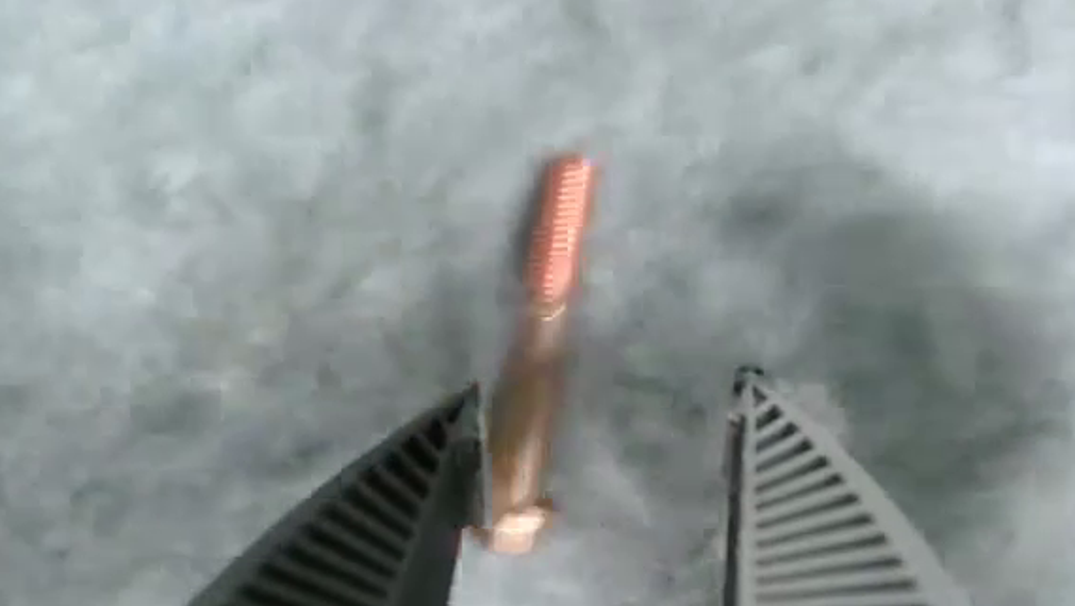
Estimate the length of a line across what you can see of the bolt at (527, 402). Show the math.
Actual size ≈ 8.1 cm
Opposite edges: (508, 554), (558, 157)
Size in the image = √((558 − 508)² + (554 − 157)²) = 400 px
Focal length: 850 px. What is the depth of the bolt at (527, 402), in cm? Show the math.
Depth = focal length × actual size ÷ size in the image = 850 × 8.1 ÷ 400 = 17.2 cm
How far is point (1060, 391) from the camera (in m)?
0.173
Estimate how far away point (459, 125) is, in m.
0.171
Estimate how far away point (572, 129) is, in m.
0.170
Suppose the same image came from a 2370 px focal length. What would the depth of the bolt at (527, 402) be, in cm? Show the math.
Depth = focal length × actual size ÷ size in the image = 2370 × 8.1 ÷ 400 = 48.0 cm
